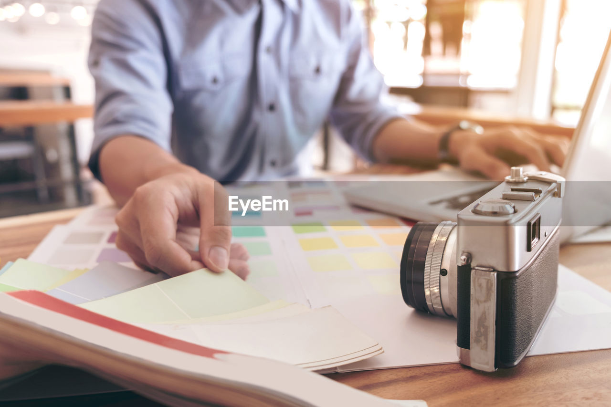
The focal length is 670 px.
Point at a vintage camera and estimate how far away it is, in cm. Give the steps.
Location: (490, 267)
Opposite edges: (459, 359), (532, 172)
Apparent size = sqrt((532 - 459)^2 + (359 - 172)^2) = 201 px
Real size: about 9.4 cm
Depth = focal length * real size / apparent size = 670 * 9.4 / 201 = 31.3 cm
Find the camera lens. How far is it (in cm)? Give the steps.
Location: (430, 268)
Opposite edges: (430, 223), (430, 312)
Apparent size = 312 - 223 = 89 px
Real size: about 4.7 cm
Depth = focal length * real size / apparent size = 670 * 4.7 / 89 = 35.4 cm
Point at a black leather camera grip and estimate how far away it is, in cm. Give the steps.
Location: (525, 304)
Opposite edges: (499, 366), (556, 232)
Apparent size = sqrt((556 - 499)^2 + (366 - 232)^2) = 146 px
Real size: about 6.9 cm
Depth = focal length * real size / apparent size = 670 * 6.9 / 146 = 31.7 cm
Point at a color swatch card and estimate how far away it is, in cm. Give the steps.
Location: (239, 320)
Opposite edges: (80, 306), (381, 349)
Apparent size = sqrt((381 - 80)^2 + (349 - 306)^2) = 304 px
Real size: about 15.2 cm
Depth = focal length * real size / apparent size = 670 * 15.2 / 304 = 33.5 cm
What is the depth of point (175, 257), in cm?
38.4
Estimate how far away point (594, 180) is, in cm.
48.7
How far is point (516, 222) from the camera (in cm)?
29.5
